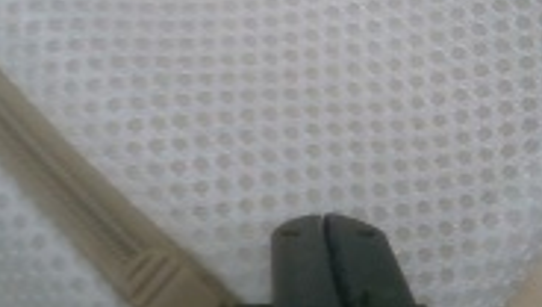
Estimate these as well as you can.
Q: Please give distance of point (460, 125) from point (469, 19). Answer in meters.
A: 0.019 m
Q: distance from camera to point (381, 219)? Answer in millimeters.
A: 106 mm
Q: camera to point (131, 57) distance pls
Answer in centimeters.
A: 12.1 cm
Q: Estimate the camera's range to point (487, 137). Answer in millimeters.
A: 105 mm
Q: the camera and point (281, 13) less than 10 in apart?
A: Yes
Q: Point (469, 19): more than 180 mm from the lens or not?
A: No
